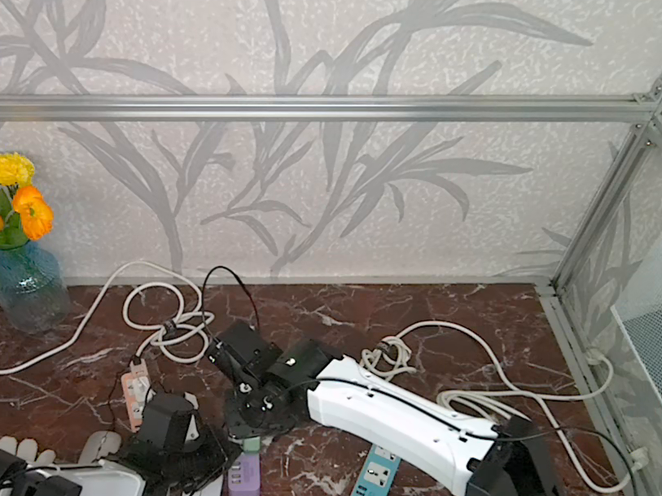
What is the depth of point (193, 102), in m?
0.958
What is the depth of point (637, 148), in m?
1.004
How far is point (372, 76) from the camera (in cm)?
94.7
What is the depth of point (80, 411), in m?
1.045
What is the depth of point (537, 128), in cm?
102.1
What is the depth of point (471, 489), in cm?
49.5
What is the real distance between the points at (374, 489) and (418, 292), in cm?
47.2
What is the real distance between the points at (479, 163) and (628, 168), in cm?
24.5
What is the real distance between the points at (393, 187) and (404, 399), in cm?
64.2
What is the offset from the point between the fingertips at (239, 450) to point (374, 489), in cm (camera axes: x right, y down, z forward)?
20.6, 5.5, -3.2
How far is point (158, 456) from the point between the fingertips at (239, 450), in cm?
21.8
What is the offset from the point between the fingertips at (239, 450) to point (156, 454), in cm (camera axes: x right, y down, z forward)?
-10.1, -3.1, -19.2
